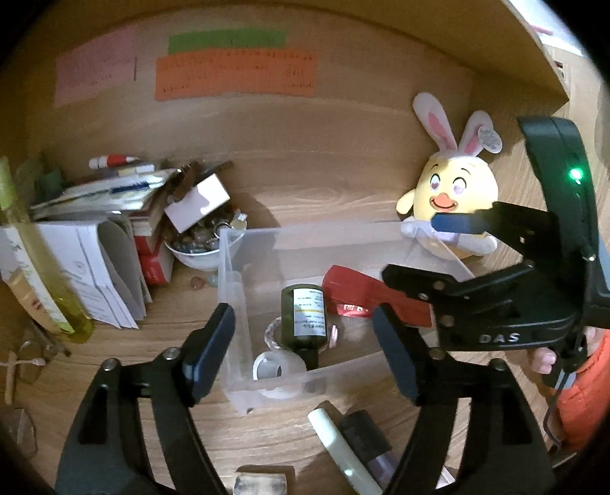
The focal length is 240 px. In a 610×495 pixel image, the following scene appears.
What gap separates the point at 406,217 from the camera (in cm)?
42.1

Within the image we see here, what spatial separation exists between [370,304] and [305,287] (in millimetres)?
78

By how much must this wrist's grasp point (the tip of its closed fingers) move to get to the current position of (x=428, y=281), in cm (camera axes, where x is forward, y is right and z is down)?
(-0.8, 7.3, -1.4)

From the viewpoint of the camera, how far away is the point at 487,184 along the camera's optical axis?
0.264 metres

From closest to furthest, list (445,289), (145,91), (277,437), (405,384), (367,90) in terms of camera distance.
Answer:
(405,384), (445,289), (277,437), (145,91), (367,90)

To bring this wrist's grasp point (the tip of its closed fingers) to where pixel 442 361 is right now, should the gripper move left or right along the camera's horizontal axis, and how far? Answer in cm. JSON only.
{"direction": "right", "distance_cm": 5.0}

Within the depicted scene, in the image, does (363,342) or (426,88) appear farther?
(426,88)

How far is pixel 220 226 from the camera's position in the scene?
0.857ft

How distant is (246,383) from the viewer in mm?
113

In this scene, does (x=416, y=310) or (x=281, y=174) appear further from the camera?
(x=281, y=174)

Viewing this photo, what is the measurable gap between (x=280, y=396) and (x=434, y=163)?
0.375 metres

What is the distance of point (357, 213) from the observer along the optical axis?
0.401 metres

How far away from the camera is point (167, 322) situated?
0.704 feet

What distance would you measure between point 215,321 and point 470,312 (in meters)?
0.120

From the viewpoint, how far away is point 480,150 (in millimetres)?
284

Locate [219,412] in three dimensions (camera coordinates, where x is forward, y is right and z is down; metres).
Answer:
(0.151, -0.072, 0.140)

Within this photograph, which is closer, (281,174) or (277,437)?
(277,437)

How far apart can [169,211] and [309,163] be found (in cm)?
20.1

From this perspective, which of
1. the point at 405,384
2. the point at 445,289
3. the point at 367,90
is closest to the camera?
the point at 405,384

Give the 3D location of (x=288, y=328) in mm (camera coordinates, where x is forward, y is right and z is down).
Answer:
(185, -13, 68)

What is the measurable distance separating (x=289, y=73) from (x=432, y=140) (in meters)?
0.280

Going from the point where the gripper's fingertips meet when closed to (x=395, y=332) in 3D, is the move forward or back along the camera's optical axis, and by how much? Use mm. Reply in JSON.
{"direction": "back", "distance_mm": 46}

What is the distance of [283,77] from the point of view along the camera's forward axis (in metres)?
0.239

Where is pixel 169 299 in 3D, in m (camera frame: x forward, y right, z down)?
(0.241, -0.160, 0.063)

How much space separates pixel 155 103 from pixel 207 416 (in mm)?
341

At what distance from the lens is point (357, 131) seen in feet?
1.026

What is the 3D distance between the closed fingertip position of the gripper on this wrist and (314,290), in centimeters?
7.2
